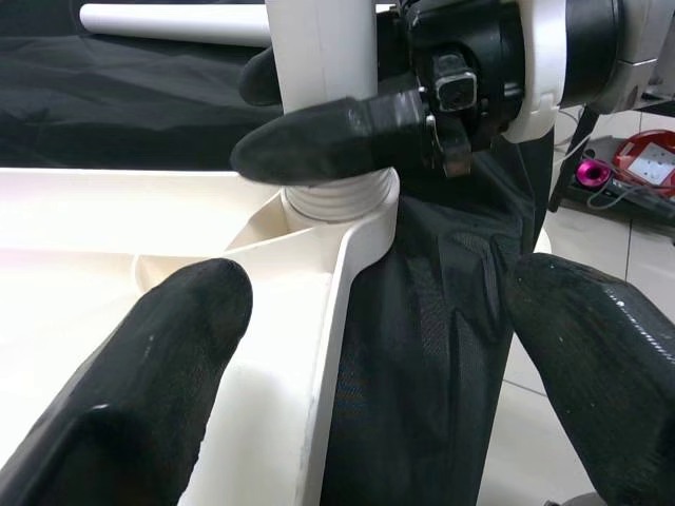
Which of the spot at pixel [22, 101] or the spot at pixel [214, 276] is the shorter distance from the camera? the spot at pixel [214, 276]
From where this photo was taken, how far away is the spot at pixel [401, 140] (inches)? 5.8 in
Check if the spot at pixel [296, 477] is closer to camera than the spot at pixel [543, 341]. no
